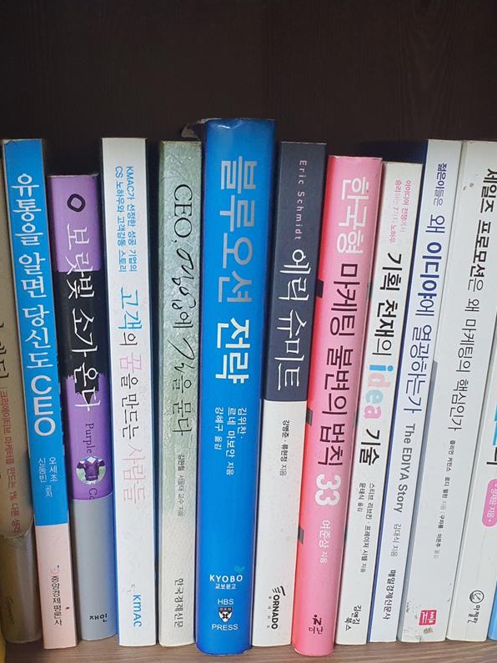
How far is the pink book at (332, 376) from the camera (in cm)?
40.9
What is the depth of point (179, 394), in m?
0.405
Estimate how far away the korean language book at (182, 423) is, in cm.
41.4
